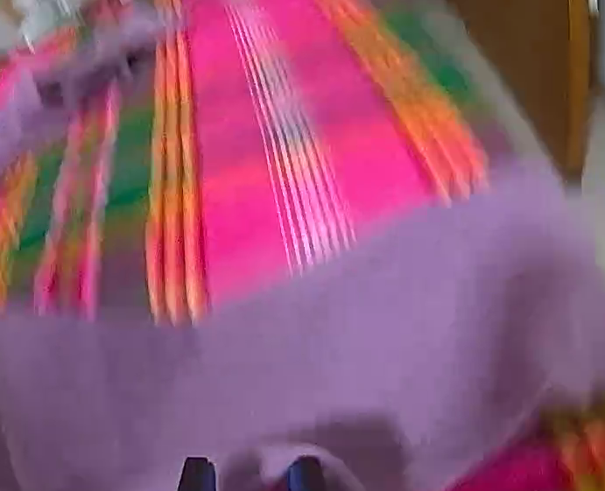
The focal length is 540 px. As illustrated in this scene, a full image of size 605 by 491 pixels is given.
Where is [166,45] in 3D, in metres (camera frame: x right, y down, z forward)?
(-0.124, -0.195, 0.479)

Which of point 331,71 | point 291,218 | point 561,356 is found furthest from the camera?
point 331,71

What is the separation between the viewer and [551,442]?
15.9cm

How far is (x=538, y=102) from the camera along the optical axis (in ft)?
3.928

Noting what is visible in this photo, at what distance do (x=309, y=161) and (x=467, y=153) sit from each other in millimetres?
86

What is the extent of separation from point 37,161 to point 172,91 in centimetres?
13.0

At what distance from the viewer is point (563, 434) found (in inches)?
6.29

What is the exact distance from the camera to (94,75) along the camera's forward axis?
467 mm

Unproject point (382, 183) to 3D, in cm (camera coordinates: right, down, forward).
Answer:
(4.0, -3.2, 26.9)

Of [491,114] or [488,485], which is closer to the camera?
[488,485]

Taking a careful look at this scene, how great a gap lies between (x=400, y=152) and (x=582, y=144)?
97.3 cm

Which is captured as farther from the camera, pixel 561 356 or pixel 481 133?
pixel 481 133

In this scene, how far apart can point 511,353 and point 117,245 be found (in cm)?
22.7

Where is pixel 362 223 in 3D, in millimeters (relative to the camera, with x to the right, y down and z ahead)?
(28, -11, 255)

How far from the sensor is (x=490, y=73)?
145.6 cm

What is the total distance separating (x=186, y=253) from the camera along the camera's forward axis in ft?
0.912

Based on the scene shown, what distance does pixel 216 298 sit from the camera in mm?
250

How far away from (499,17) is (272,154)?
1232 millimetres

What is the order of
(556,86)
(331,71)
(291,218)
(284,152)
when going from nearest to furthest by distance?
(291,218) < (284,152) < (331,71) < (556,86)

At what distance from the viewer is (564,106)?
103.2 cm

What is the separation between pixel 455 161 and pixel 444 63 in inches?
3.89

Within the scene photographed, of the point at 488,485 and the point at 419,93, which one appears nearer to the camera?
the point at 488,485

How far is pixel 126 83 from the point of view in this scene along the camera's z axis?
1.479ft
